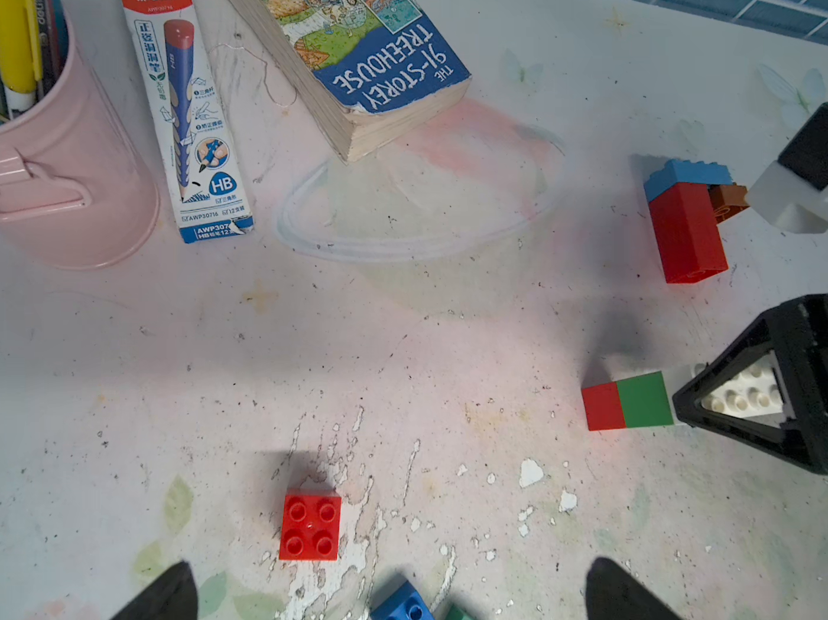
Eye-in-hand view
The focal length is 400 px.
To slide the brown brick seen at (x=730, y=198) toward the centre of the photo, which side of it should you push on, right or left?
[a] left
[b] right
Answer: b
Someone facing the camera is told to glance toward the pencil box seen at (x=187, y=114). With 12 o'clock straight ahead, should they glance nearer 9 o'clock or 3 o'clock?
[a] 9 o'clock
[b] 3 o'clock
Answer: b
